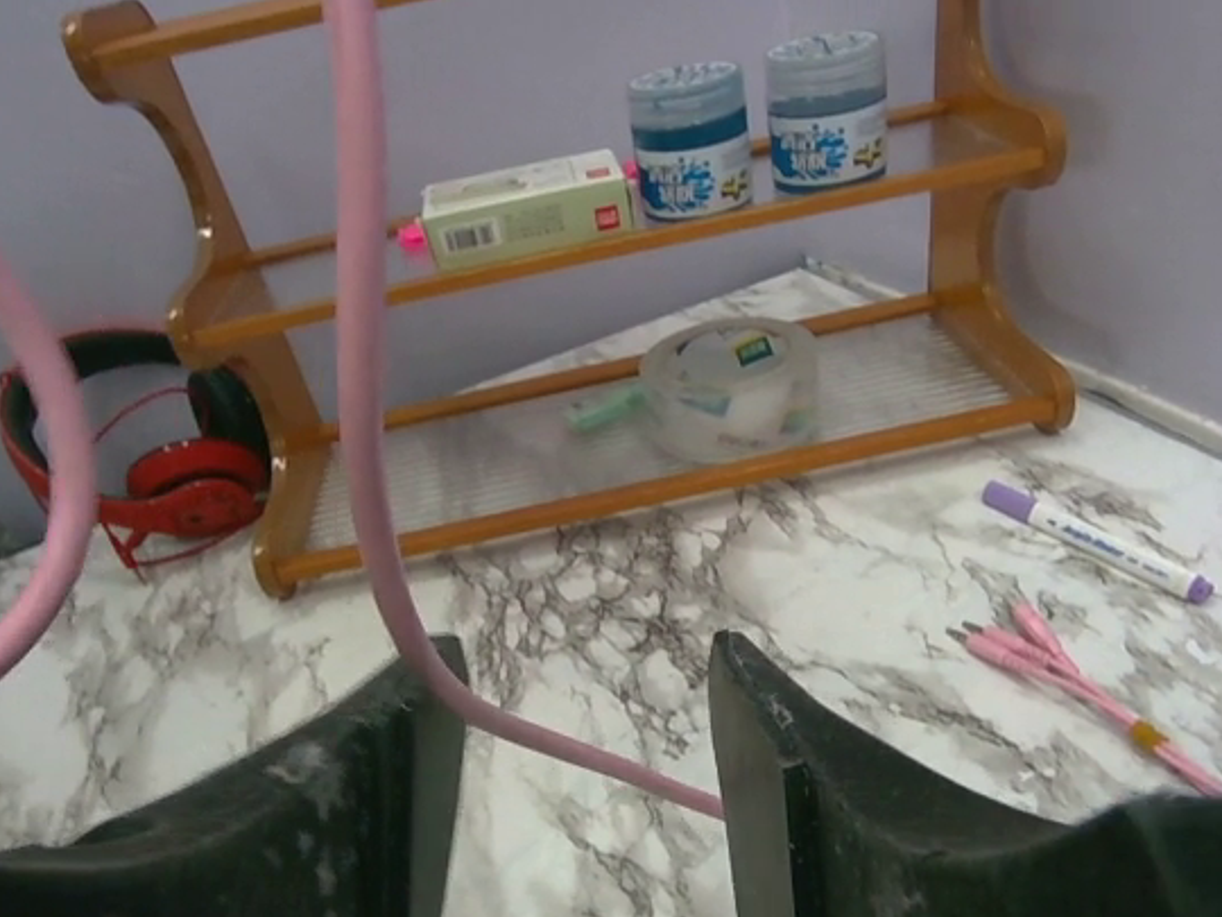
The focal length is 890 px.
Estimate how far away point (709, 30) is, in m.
0.720
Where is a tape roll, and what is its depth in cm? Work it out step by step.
Pixel: (727, 386)
Opposite edges: (645, 400), (816, 378)
Size in pixels = √((816 - 645)² + (400 - 378)²) = 172 px
Physical size ≈ 10.5 cm
Distance = focal length · physical size / size in pixels = 890 · 10.5 / 172 = 54.3 cm
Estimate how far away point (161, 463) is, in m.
0.569
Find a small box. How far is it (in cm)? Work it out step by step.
Pixel: (496, 216)
Opposite edges: (423, 232), (627, 189)
Size in pixels = √((627 - 423)² + (232 - 189)²) = 208 px
Physical size ≈ 11.2 cm
Distance = focal length · physical size / size in pixels = 890 · 11.2 / 208 = 47.9 cm
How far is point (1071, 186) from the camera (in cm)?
55.0
